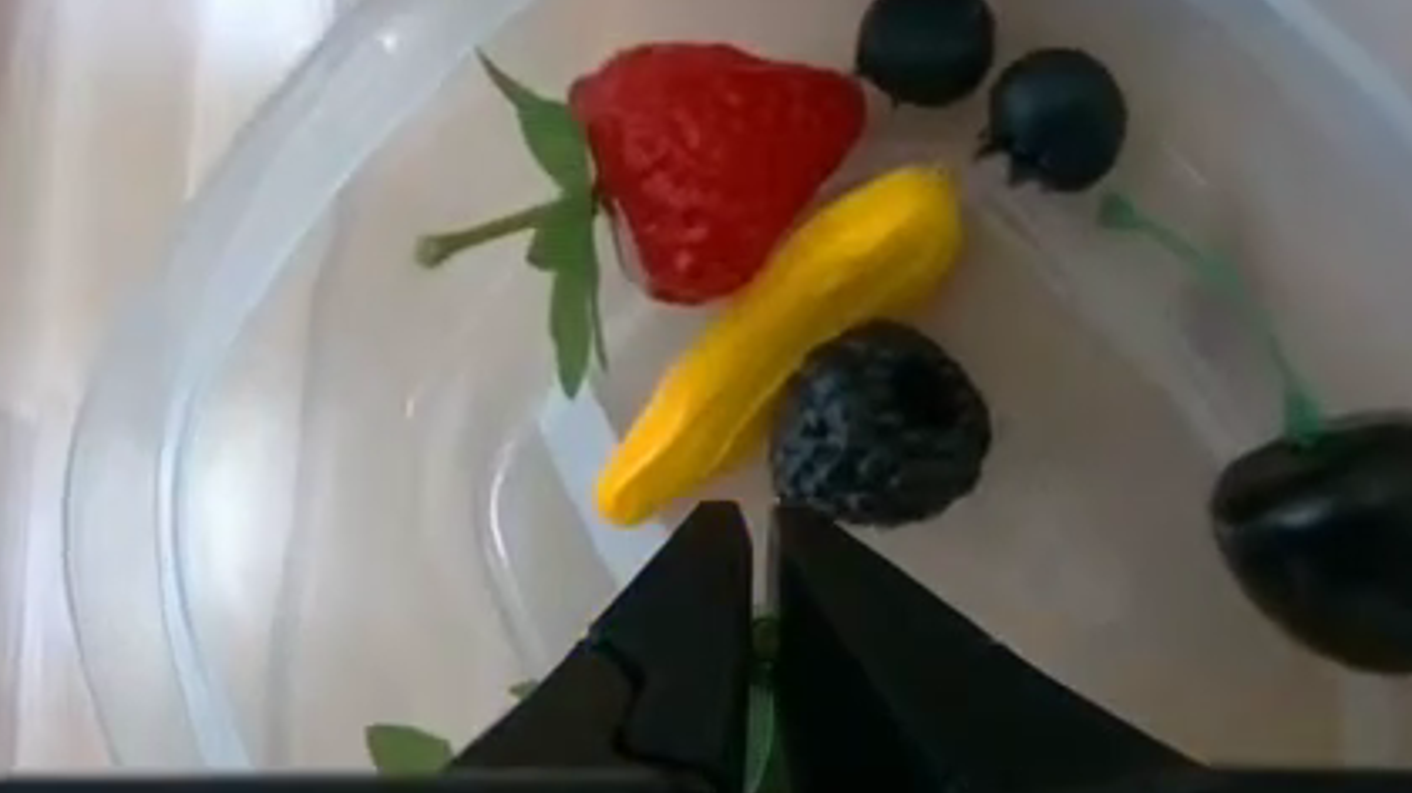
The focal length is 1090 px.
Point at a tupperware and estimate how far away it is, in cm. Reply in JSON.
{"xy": [351, 562], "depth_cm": 19.6}
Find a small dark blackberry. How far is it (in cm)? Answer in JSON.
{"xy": [882, 428], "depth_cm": 11.9}
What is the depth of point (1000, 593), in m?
0.139
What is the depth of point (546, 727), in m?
0.063
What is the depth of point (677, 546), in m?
0.093
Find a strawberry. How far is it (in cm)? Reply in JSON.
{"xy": [700, 136], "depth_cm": 11.6}
